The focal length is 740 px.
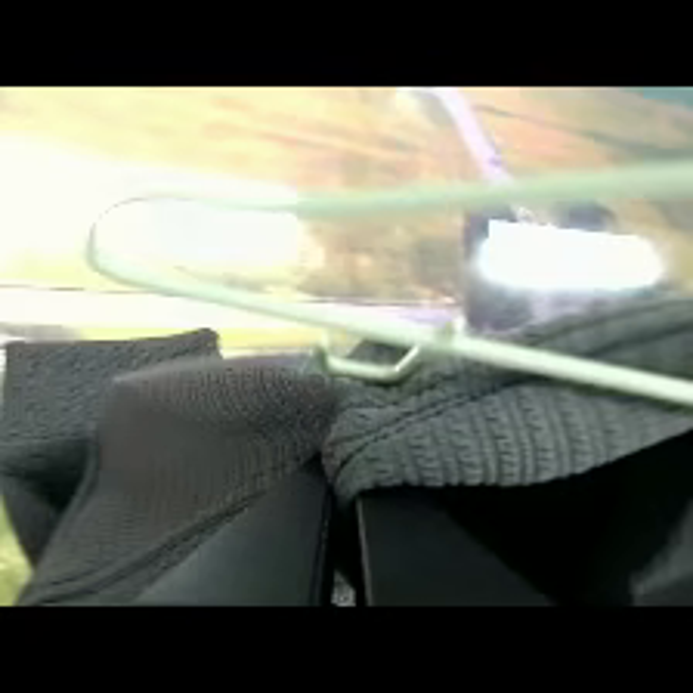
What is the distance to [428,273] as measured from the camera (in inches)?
18.49

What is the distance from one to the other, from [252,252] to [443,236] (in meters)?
0.138

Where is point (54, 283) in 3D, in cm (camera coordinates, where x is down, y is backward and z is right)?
(-3.6, -35.5, -12.9)

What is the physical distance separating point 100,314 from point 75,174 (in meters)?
0.070

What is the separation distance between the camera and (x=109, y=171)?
1.231 feet

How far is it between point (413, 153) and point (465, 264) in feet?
0.261

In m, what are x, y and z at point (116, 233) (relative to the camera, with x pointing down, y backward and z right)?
(-0.063, -0.374, -0.104)

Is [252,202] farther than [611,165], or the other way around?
[611,165]

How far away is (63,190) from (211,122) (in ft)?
0.308

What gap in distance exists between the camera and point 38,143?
1.177 feet

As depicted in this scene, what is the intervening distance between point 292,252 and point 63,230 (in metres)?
0.126

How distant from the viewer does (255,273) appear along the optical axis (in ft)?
1.345

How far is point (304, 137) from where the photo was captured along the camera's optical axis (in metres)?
0.439

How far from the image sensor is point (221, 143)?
1.345ft

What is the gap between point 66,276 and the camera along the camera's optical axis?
14.08 inches

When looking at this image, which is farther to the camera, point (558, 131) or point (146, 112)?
point (558, 131)

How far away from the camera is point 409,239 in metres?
0.467

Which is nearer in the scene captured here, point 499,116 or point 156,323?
point 156,323

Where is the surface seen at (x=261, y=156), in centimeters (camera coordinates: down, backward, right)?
(-11.5, -42.2, -3.5)

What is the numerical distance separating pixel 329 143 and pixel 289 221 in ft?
0.196

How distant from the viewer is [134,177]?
382 mm
